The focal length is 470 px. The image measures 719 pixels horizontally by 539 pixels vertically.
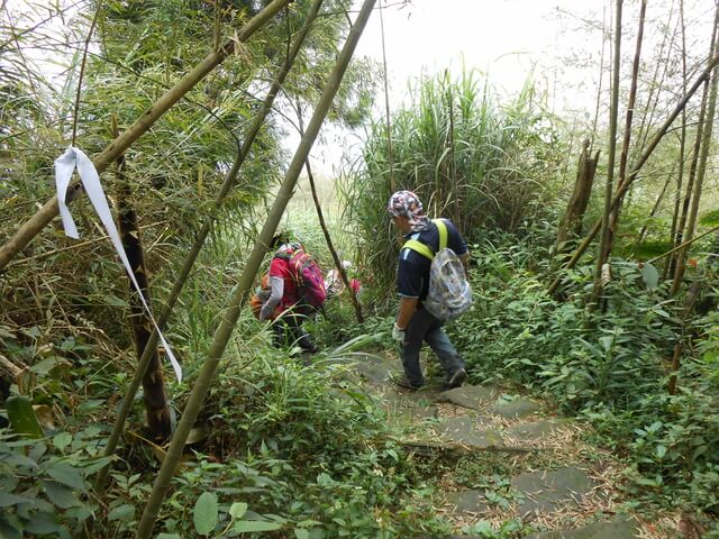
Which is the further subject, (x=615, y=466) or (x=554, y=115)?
(x=554, y=115)

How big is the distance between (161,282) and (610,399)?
259 cm

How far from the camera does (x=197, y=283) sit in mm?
2408

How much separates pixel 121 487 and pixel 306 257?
2.90 meters

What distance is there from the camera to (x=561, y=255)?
3834 millimetres

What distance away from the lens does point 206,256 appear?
2.51 m

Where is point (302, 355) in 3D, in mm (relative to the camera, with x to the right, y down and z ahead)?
(-553, 837, 4594)

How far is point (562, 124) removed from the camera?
515 cm

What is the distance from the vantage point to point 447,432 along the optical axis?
2.81 metres

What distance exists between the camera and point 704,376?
8.16 ft

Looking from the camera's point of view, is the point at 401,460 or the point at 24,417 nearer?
the point at 24,417

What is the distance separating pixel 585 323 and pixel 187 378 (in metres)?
2.51

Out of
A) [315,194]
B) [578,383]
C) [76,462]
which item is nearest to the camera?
[76,462]

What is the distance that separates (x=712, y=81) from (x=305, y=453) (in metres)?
3.17

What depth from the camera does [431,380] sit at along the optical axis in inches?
152

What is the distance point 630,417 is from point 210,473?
2197 millimetres

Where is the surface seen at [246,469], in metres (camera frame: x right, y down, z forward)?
(-0.38, 0.68, 1.60)

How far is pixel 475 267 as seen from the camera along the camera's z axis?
4617 mm

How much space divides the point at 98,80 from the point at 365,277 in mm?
3708

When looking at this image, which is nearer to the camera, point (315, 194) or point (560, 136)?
point (315, 194)

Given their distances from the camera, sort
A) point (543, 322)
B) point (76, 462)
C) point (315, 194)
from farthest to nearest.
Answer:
point (315, 194)
point (543, 322)
point (76, 462)

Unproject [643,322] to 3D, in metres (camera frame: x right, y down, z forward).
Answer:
(1.80, 0.34, 2.99)

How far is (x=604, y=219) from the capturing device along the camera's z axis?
305 cm
